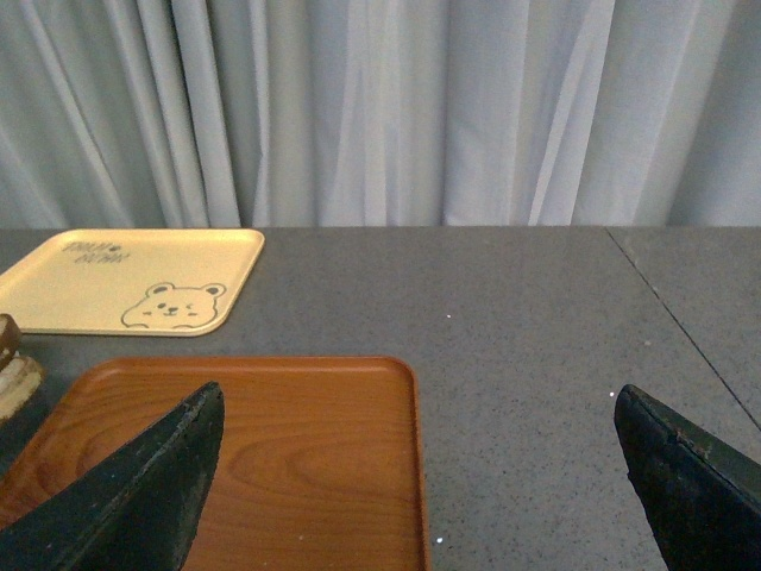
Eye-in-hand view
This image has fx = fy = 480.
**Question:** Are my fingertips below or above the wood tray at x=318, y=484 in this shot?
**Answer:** The fingertips appear above the wood tray at x=318, y=484 in the shot.

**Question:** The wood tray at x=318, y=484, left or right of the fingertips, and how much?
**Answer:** 2.1 inches left to line up with the wood tray at x=318, y=484.

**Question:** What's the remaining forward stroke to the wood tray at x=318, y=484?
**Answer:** 6.0 inches.

